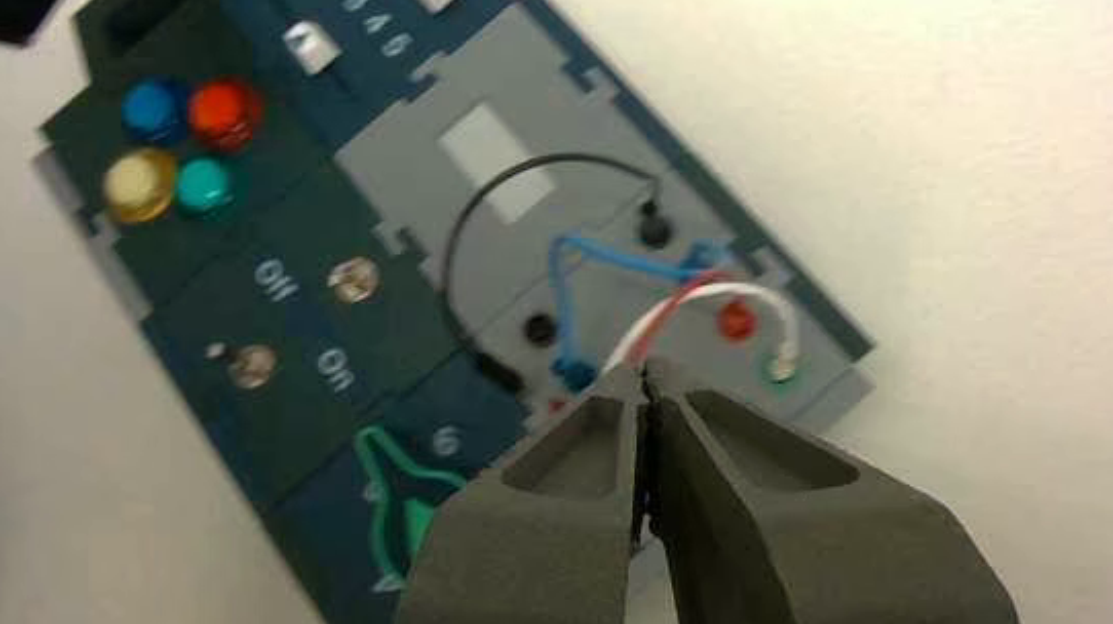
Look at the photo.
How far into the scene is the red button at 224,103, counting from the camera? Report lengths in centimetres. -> Looks like 36.9 centimetres.
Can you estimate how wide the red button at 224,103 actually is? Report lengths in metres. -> Best guess: 0.028 metres.
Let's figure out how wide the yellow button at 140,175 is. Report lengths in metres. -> 0.030 metres
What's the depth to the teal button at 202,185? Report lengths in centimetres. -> The depth is 36.1 centimetres.
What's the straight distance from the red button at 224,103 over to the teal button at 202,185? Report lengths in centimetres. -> That's roughly 3.7 centimetres.
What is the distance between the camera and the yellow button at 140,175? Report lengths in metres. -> Its depth is about 0.368 metres.
